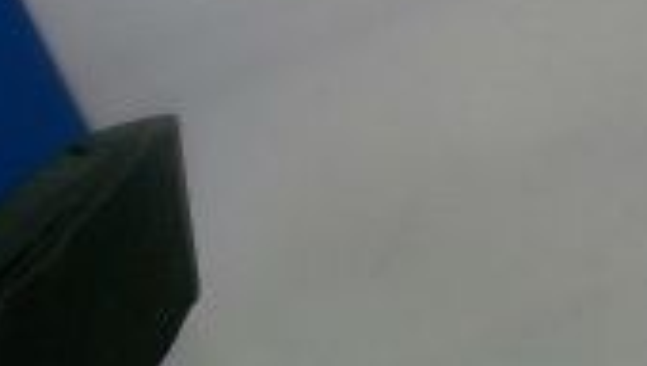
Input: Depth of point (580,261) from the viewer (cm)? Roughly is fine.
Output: 26 cm
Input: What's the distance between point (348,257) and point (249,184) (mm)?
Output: 39 mm
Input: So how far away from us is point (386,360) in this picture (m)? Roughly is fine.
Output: 0.28 m
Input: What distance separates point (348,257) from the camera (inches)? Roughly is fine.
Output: 11 in
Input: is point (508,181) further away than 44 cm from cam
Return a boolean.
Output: false
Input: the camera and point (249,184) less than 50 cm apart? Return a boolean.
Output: true
